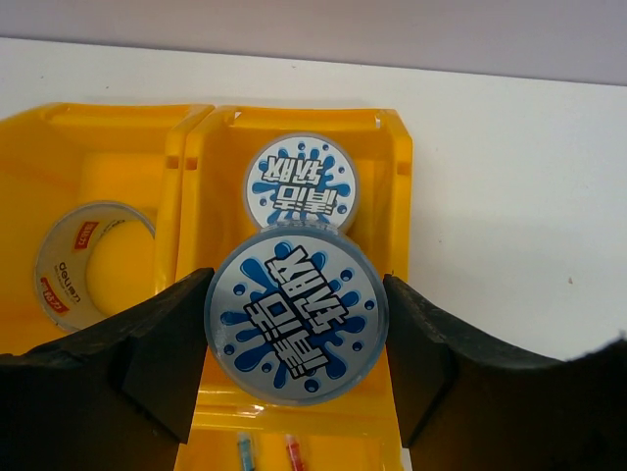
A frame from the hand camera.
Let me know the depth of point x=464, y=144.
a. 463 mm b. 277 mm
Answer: b
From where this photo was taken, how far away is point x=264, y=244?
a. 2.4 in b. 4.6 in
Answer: b
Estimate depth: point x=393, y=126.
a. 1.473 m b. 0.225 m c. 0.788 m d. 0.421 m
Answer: b
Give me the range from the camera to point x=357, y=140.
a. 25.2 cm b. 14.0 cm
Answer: a
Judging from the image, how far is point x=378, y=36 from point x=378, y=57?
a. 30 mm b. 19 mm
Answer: b
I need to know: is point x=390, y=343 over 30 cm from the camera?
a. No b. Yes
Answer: a
